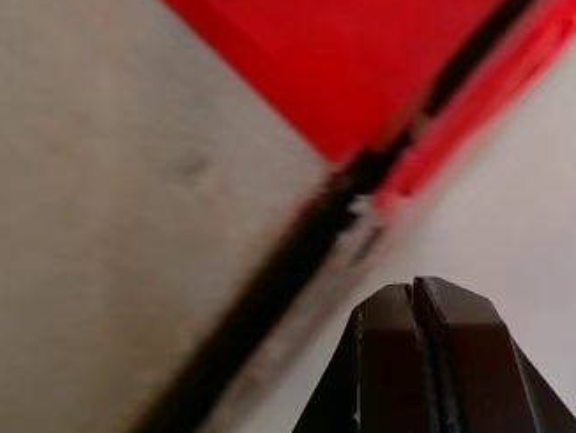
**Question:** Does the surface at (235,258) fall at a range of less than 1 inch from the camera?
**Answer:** No.

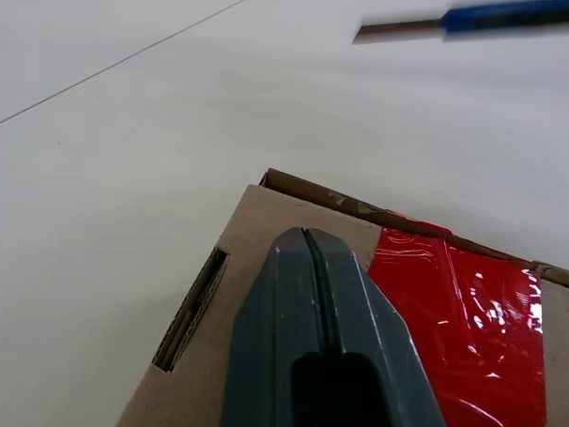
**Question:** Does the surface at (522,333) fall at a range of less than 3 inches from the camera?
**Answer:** No.

